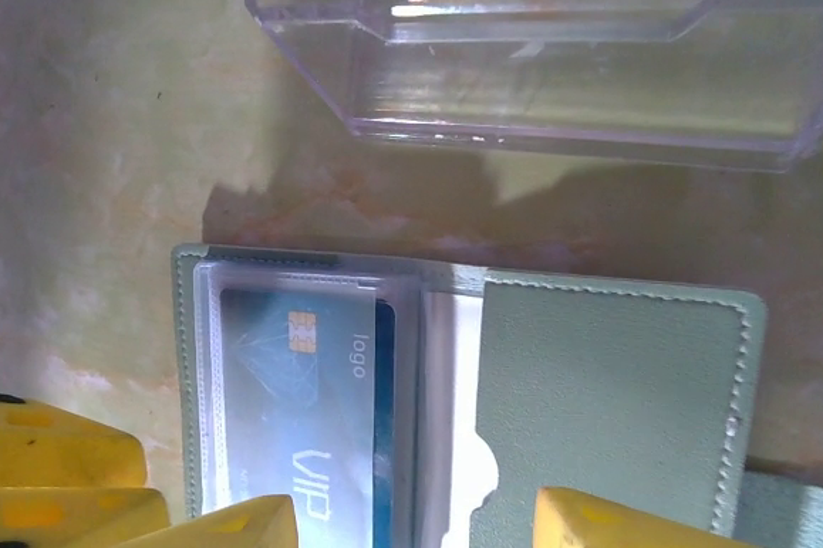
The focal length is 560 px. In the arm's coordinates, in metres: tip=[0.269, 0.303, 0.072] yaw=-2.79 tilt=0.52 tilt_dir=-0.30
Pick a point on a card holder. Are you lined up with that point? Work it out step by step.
Card holder: at (604, 386)
Where the gripper would land: (496, 423)
Offset right in the picture ~ 0.025 m
Offset up in the picture ~ 0.012 m
Picture right, in the arm's axes = (cos(yaw), sin(yaw)) = (cos(-2.79), sin(-2.79)) = (-0.939, -0.344)
Picture up, in the arm's axes = (-sin(yaw), cos(yaw)) = (0.344, -0.939)
Move = offset right * picture right + offset up * picture up = 0.025 * (-0.939, -0.344) + 0.012 * (0.344, -0.939) = (-0.019, -0.020) m
New position = tip + move = (0.269, 0.303) + (-0.019, -0.020) = (0.250, 0.283) m
Distance to move = sqrt((-0.019)**2 + (-0.020)**2) = 0.028 m
Lined up (within 0.02 m)? 0.028 >= 0.02, so no
